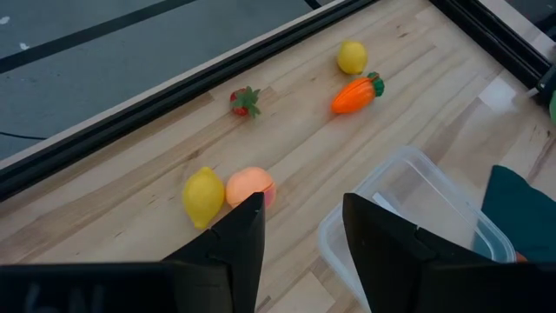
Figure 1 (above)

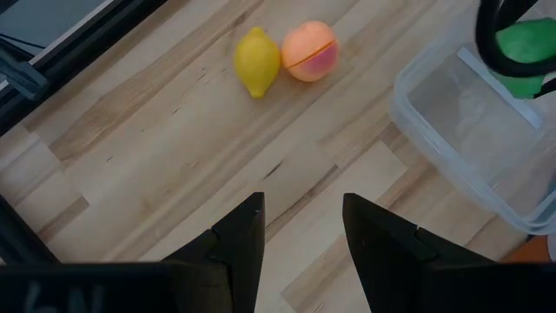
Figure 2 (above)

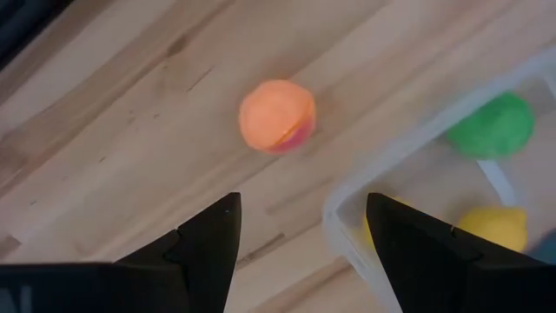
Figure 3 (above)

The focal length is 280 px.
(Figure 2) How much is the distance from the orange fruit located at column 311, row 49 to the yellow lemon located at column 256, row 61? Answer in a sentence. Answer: It's about 48 mm.
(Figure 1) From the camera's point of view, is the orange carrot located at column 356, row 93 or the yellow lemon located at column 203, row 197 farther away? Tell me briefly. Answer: The orange carrot, I'd say.
